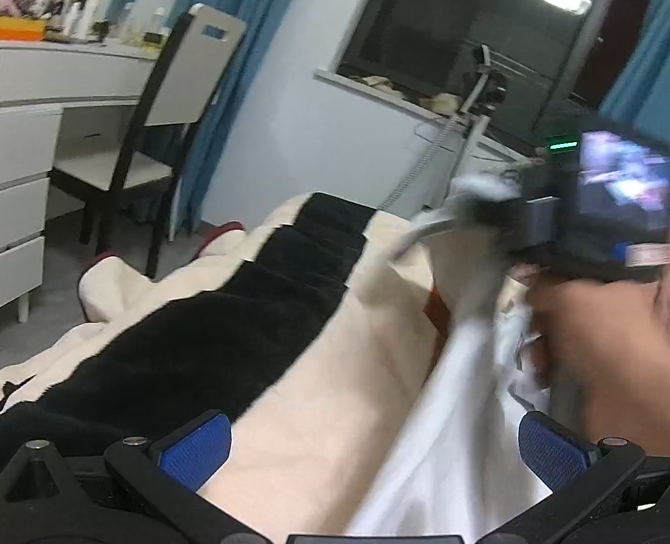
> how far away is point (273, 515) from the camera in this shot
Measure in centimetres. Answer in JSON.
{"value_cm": 20.9}
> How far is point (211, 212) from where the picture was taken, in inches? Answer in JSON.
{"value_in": 78.1}
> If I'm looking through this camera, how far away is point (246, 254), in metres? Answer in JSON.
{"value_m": 0.403}
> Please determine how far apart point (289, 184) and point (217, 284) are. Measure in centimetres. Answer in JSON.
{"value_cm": 156.1}
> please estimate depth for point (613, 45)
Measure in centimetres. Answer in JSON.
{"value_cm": 144.6}
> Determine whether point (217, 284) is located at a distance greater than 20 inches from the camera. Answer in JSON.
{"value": false}
